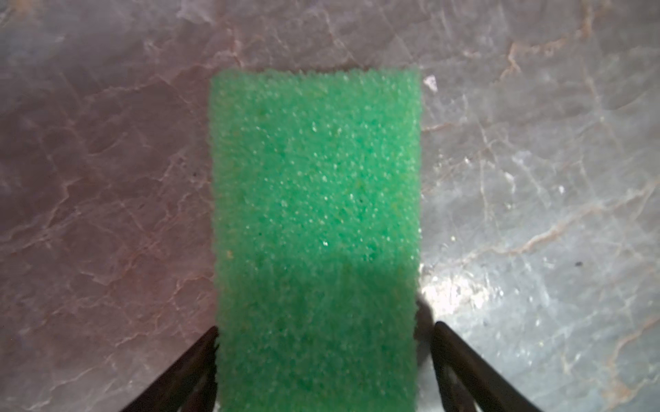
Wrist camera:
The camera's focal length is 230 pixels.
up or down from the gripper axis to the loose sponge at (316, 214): up
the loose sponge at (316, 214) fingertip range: 4.8 cm
